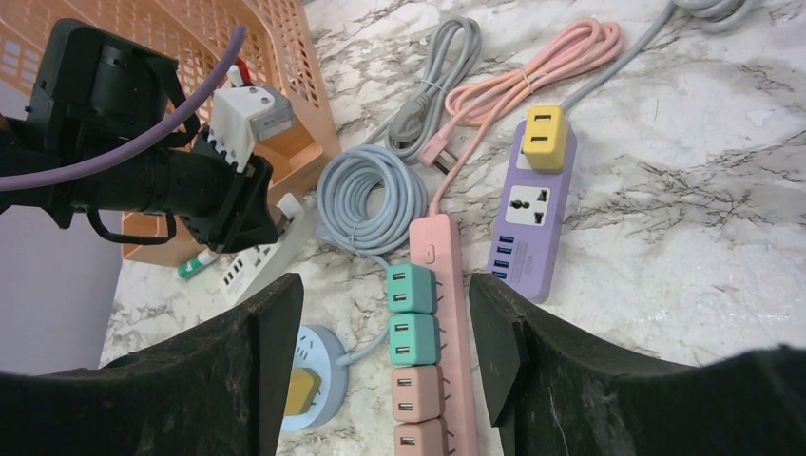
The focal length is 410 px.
How wide does the hand have to open to take the yellow plug seen at [544, 144]? In m, please. Number only.

0.033

Tell me which of the white power strip seen at [259, 266] and the yellow plug seen at [544, 144] sits nearer to the lens.

yellow plug

What length does the yellow plug seen at [544, 144] have? In m, please. Number only.

0.052

Can you estimate how far the white power strip seen at [259, 266] is from the yellow plug seen at [544, 144]? In m, please. Number only.

0.358

